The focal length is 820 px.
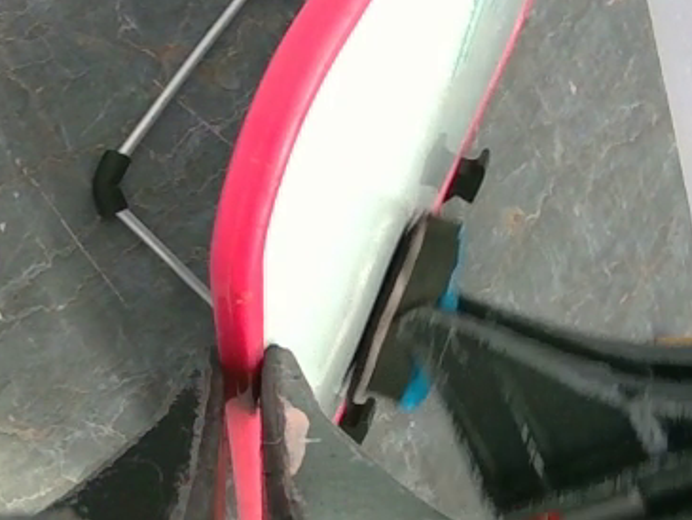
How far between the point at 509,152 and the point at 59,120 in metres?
0.301

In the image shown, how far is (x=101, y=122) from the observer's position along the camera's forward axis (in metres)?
0.312

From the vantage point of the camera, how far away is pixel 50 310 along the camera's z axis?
291mm

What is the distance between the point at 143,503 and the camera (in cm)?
7.9

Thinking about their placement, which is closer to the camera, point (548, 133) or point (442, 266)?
point (442, 266)

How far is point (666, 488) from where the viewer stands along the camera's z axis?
27.2cm

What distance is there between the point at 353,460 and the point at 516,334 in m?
0.221

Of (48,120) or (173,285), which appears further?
(173,285)

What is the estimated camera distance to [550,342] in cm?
30.9

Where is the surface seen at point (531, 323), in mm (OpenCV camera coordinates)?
(68, 24, 313)

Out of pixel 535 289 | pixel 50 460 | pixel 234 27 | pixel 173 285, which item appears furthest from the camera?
pixel 535 289

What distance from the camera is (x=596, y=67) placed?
0.606 metres

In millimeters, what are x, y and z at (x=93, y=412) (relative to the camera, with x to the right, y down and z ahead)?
(-96, 58, 302)

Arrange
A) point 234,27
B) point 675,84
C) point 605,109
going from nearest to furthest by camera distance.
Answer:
point 234,27 < point 605,109 < point 675,84

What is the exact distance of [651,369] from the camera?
30.4 centimetres

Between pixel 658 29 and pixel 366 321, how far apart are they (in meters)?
0.497

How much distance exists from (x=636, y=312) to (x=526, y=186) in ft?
0.536

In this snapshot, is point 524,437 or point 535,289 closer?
point 524,437

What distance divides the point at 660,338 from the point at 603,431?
403 millimetres

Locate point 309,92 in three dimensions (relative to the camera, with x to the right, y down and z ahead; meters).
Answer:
(-0.006, -0.025, 0.122)

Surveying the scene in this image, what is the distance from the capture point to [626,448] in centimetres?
28.1

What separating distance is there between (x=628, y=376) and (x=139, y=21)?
228 millimetres

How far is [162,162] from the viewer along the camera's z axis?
1.086ft
